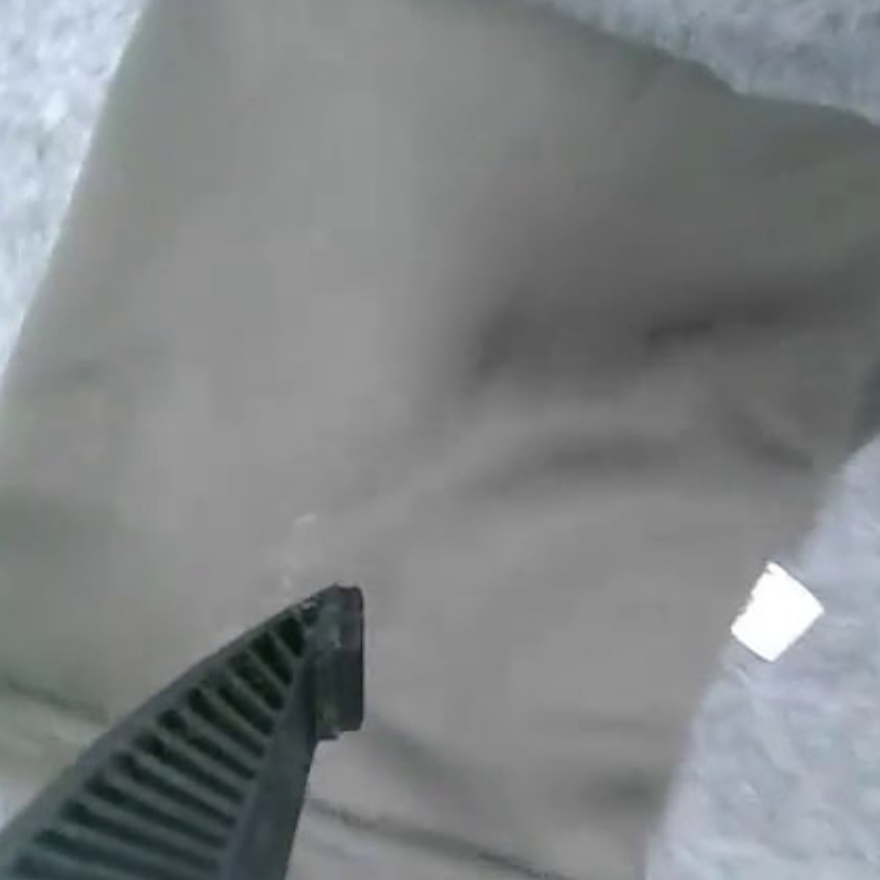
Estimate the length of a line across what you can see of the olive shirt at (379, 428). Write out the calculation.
Actual size: about 15.9 cm
Endpoints: (37, 299), (756, 571)
Size in the image = sqrt((756 - 37)^2 + (571 - 299)^2) = 769 px
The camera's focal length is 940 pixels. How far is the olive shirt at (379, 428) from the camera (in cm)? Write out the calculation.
Depth = focal length * actual size / size in the image = 940 * 15.9 / 769 = 19.4 cm
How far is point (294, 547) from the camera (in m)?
0.20
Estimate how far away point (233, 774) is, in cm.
9.4
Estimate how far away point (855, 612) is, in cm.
17.8
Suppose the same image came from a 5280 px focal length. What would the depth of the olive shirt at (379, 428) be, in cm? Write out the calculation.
Depth = focal length * actual size / size in the image = 5280 * 15.9 / 769 = 109.2 cm
